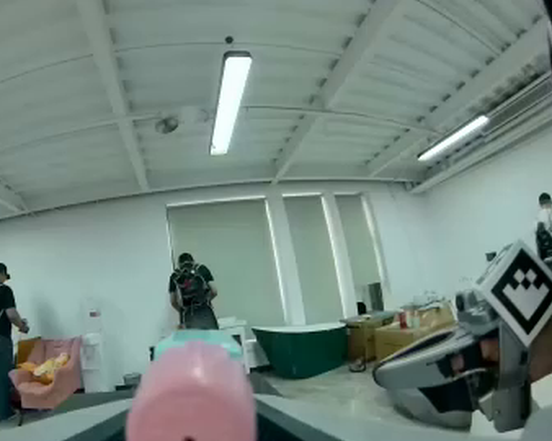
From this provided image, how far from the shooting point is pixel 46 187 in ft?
8.087

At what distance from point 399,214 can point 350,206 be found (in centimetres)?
106.0

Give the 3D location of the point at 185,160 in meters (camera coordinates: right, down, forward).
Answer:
(-1.165, -0.837, 3.194)

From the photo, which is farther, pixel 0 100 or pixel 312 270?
pixel 312 270

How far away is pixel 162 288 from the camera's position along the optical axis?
293.1 centimetres

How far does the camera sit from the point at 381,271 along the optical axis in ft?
14.515

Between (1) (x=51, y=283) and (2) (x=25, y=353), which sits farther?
(1) (x=51, y=283)

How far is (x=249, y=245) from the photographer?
12.079 ft

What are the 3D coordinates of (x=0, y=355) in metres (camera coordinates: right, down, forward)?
(-2.700, 1.247, 1.207)

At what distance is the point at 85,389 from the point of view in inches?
70.89

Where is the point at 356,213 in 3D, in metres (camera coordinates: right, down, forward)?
(1.468, -0.155, 4.704)

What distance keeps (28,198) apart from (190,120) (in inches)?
109.41

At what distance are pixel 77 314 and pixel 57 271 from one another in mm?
682

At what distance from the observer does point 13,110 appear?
4.414ft

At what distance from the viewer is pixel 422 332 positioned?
2.415 m

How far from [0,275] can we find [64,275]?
92.7 cm

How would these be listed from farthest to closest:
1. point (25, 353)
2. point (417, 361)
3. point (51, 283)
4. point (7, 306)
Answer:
point (51, 283) → point (25, 353) → point (7, 306) → point (417, 361)

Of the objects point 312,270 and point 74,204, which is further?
point 312,270

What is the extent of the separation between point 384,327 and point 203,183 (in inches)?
119.06

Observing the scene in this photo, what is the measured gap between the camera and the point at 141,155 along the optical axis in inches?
107.49

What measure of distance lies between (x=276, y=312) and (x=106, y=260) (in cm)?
255.8

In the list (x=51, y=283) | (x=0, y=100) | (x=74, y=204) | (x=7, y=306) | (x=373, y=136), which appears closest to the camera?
(x=0, y=100)

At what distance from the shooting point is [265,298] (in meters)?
3.493
